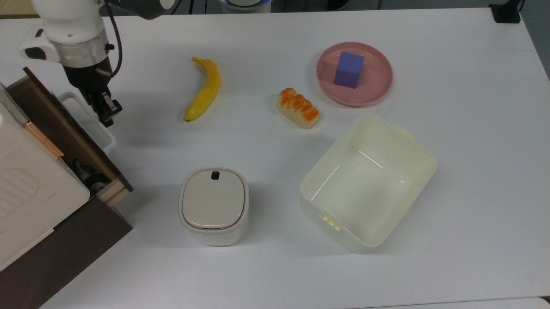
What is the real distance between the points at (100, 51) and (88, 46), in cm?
2.4
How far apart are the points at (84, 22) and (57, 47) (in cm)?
6.2
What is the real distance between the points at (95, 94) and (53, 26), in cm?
15.1
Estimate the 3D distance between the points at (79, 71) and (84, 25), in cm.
8.9
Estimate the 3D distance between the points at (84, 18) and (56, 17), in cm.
3.5
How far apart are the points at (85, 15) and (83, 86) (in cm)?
13.7
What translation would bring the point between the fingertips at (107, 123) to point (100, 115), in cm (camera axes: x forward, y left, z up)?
-4.5, -0.7, 1.2
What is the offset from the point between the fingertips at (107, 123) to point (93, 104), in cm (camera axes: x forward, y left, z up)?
-6.9, -0.5, 2.9
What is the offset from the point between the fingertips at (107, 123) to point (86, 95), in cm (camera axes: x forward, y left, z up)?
-6.8, 0.9, 4.6
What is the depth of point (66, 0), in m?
0.522
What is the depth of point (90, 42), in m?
0.587
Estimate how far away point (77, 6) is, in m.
0.537
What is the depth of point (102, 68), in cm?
64.3
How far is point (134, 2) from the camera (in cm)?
57.5
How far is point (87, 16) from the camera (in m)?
0.560
